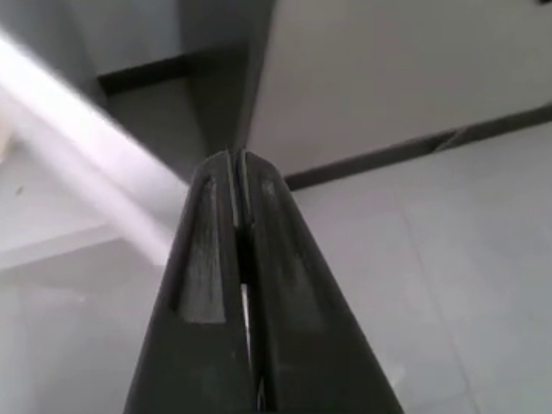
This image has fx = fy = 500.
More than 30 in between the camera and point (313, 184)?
Yes.

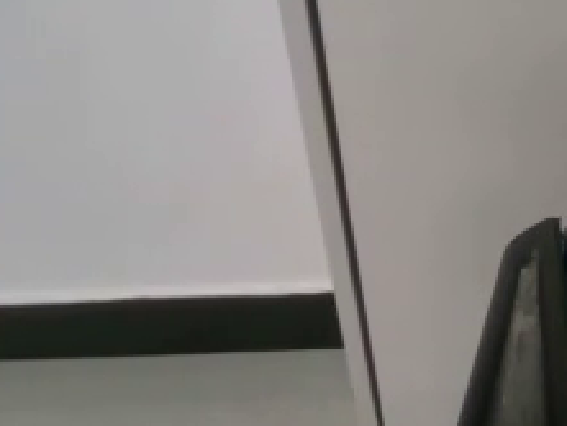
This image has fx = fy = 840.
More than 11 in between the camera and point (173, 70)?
Yes.

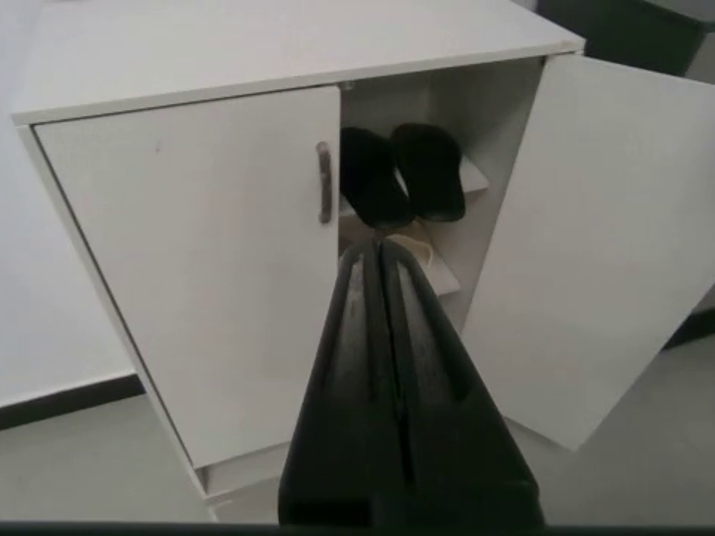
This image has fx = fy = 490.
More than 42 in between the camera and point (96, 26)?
No.

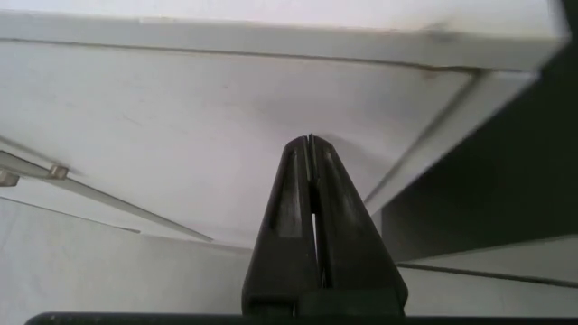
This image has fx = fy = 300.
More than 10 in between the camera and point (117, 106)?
No.

